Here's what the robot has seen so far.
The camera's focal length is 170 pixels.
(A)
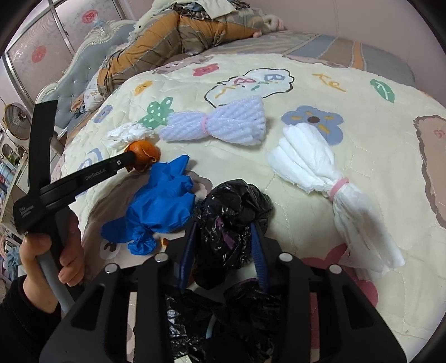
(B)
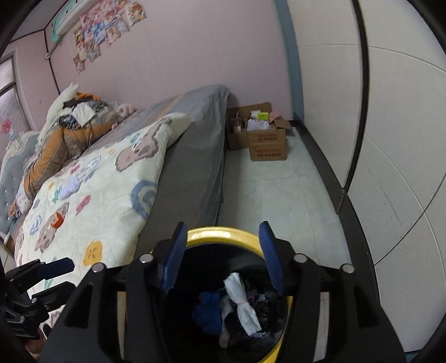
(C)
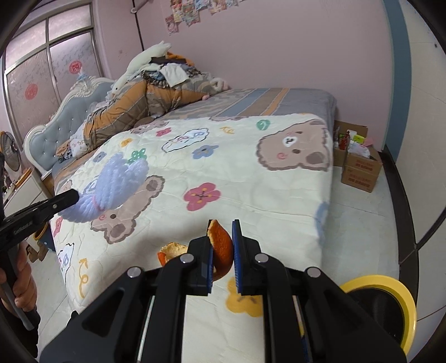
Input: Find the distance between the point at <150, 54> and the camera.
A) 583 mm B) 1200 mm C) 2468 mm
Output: B
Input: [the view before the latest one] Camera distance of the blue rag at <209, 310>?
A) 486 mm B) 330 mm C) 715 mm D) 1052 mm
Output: B
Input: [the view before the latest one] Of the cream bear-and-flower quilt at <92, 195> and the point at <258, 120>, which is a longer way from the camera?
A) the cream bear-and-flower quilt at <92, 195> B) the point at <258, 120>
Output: B
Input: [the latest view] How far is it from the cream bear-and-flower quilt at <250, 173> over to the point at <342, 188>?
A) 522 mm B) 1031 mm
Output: B
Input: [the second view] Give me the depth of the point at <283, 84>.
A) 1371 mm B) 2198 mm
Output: A
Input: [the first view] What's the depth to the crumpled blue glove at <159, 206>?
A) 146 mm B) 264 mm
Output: A
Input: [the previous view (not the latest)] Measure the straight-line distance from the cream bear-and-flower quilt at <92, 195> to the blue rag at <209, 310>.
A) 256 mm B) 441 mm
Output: B
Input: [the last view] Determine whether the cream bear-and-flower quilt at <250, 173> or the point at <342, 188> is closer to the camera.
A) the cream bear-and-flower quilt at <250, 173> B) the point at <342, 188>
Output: A
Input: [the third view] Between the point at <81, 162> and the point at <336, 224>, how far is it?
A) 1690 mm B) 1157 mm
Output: A
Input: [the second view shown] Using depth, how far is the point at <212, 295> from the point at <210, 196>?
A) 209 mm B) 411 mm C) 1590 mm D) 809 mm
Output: B
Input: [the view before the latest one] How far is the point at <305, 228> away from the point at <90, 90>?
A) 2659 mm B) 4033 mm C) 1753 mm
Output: A
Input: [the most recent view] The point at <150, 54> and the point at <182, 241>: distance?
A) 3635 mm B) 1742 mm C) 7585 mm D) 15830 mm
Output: B
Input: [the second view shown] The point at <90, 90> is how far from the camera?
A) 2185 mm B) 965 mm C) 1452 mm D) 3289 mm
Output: C
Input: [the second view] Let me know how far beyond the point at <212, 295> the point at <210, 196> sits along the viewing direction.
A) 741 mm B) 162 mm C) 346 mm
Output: C
